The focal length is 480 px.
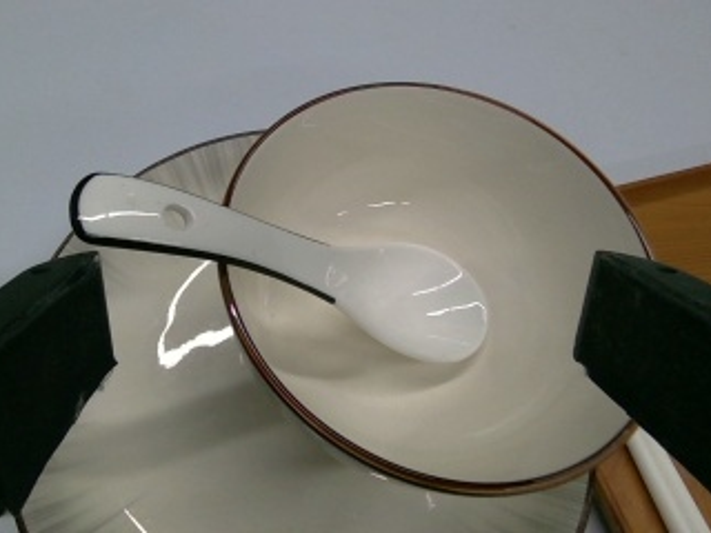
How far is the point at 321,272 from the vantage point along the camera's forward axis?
0.440ft

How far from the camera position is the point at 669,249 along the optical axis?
0.229 metres

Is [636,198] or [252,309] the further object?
[636,198]

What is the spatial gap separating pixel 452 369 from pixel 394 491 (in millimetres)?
45

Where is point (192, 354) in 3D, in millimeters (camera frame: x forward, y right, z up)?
(168, -59, -31)

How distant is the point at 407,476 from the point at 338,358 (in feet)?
0.240

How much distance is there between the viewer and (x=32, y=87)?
0.214 metres

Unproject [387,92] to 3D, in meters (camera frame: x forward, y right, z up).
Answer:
(0.150, 0.010, 0.054)

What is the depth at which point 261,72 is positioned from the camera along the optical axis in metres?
0.242

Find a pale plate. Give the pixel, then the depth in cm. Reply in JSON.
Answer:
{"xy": [161, 445], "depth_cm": 15.3}

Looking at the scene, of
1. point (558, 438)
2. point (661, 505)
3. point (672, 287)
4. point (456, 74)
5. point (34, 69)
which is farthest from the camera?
point (456, 74)

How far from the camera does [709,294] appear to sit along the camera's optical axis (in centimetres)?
7.8

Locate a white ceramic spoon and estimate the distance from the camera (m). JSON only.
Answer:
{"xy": [361, 278], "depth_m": 0.151}

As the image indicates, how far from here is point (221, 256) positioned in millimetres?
108

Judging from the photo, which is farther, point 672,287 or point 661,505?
point 661,505

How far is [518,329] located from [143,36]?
0.228 m

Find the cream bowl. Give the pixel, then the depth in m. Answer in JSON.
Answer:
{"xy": [505, 178], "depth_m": 0.162}

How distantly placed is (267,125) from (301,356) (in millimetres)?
120

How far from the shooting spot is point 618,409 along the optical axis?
121 mm

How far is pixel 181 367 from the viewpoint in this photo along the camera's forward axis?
0.541 feet
